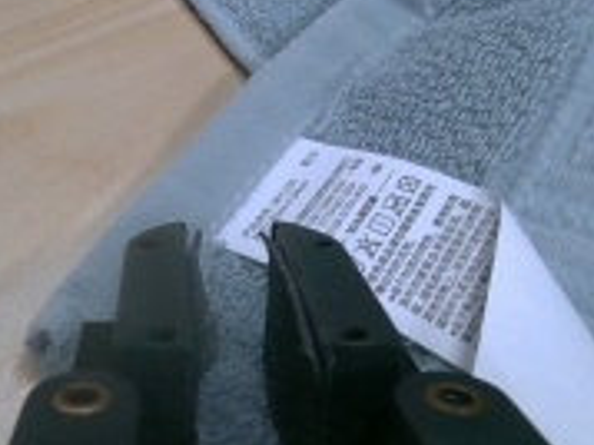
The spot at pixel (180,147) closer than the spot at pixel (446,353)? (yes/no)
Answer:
no
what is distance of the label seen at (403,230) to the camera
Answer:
approximately 125 millimetres
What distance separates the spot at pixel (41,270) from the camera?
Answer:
approximately 114 millimetres
